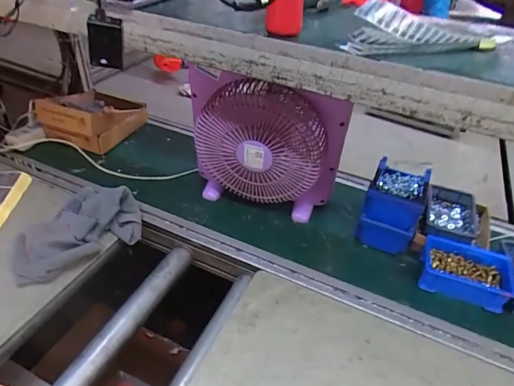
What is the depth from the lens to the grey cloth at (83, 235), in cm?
70.3
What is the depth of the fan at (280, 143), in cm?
75.5
